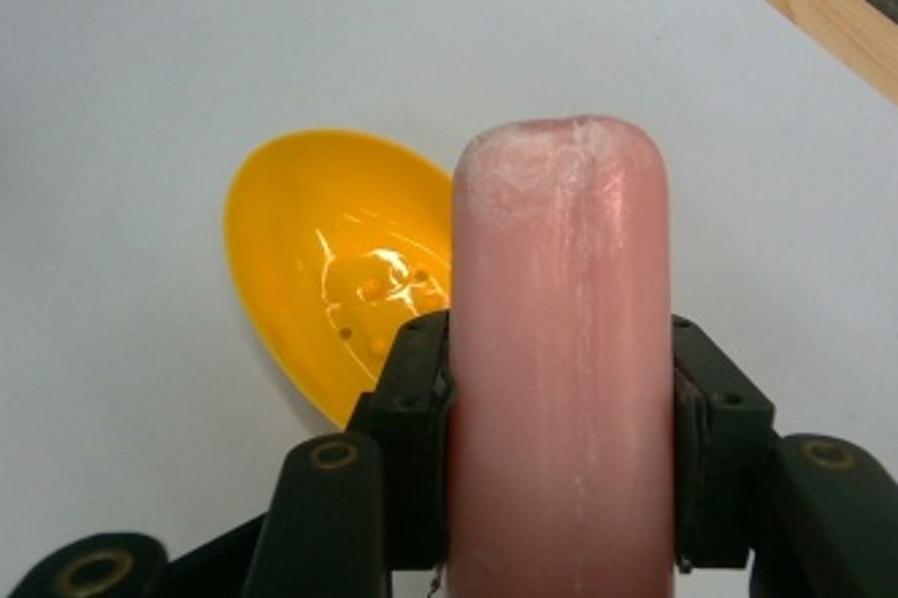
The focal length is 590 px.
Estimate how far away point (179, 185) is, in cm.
24.0
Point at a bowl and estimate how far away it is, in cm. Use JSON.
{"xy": [331, 288], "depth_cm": 19.2}
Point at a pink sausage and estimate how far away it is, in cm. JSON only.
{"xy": [563, 366], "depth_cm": 7.5}
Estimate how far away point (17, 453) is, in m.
0.205
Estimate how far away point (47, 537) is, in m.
0.197
